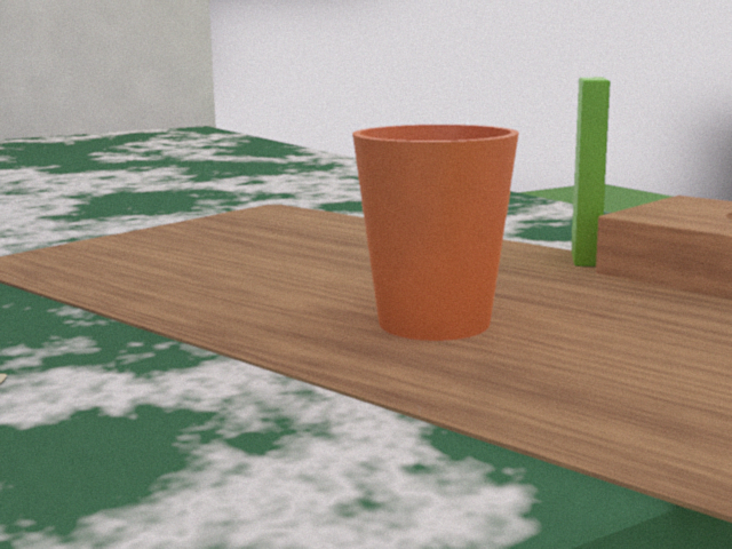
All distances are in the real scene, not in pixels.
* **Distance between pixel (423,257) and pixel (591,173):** 6.0 inches
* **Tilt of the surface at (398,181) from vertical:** 7 degrees
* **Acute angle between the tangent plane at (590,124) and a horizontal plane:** 90 degrees
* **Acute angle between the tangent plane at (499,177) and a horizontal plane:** 83 degrees
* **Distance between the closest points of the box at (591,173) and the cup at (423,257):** 3.5 inches
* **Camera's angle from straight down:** 75 degrees
